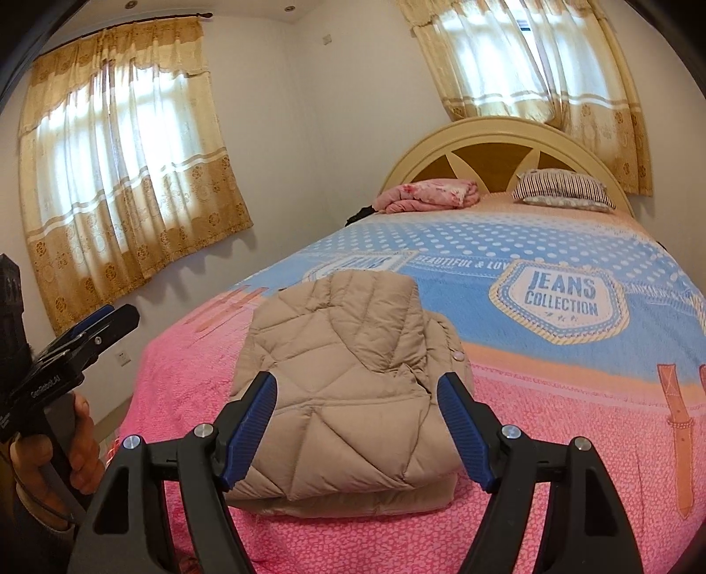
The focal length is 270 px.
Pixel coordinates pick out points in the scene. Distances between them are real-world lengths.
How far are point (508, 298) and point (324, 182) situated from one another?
212.5 centimetres

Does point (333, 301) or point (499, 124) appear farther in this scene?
point (499, 124)

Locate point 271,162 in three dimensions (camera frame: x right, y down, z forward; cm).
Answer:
(-64.4, -105.8, 177.5)

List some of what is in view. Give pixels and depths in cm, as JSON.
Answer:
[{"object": "blue patterned stretch", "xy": [463, 238], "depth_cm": 86.4}]

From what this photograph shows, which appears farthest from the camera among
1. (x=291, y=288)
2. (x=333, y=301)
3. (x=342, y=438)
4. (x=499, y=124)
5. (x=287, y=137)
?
(x=287, y=137)

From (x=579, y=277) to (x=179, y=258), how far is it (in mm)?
1770

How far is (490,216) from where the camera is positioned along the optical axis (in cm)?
107.4

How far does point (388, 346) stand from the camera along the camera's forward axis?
0.924 feet

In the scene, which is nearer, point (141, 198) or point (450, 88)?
point (141, 198)

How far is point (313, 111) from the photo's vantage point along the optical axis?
6.480 feet

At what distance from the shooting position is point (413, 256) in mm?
798

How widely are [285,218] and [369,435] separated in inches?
79.41

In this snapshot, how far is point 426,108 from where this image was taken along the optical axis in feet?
4.982

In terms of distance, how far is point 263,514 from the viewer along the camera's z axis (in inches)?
8.27

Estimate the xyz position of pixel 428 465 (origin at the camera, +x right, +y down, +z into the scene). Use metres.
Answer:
(0.055, 0.125, 0.178)

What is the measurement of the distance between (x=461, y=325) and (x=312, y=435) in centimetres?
34.8

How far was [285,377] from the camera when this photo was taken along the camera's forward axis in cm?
26.4

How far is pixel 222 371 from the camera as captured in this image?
0.476m
